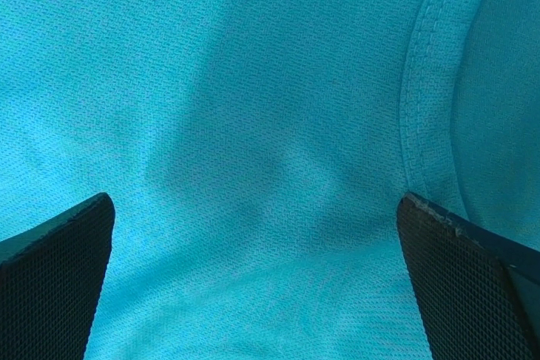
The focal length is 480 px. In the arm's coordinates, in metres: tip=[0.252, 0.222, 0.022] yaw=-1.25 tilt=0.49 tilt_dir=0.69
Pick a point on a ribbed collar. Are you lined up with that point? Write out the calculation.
Ribbed collar: at (432, 68)
Spot straight below the gripper: (262, 188)
Gap right in the picture: about 0.048 m
Gap up in the picture: about 0.042 m
Picture right, in the arm's axes = (cos(yaw), sin(yaw)) = (cos(-1.25), sin(-1.25)) = (0.315, -0.949)
Picture up, in the arm's axes = (-sin(yaw), cos(yaw)) = (0.949, 0.315)
Move = gap right * picture right + gap up * picture up = 0.048 * (0.315, -0.949) + 0.042 * (0.949, 0.315) = (0.055, -0.032) m
Target = tip + move = (0.252, 0.222) + (0.055, -0.032) = (0.307, 0.190) m
Distance to move = sqrt(0.055^2 + (-0.032)^2) = 0.064 m
Lined up (within 0.02 m)? 0.064 >= 0.02, so no
